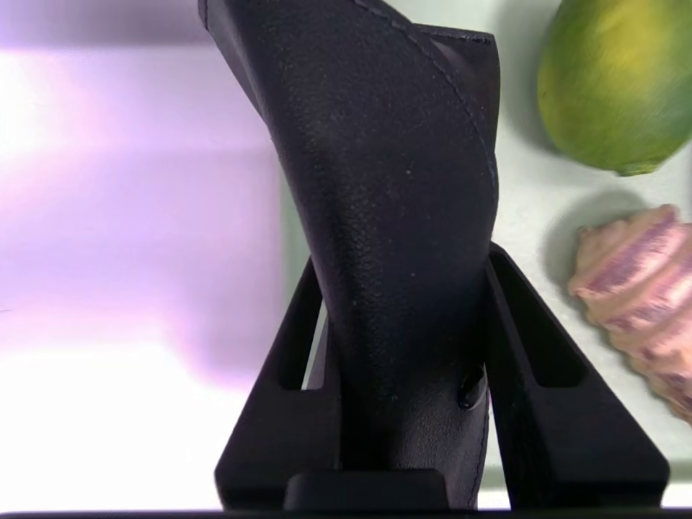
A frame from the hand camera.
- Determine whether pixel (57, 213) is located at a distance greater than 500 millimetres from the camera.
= no
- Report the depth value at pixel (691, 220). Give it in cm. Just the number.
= 23.1
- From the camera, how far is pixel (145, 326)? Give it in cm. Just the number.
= 24.5
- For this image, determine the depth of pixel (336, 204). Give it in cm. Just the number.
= 7.6
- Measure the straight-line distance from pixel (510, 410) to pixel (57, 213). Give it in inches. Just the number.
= 9.6
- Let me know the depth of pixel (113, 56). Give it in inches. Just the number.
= 9.3
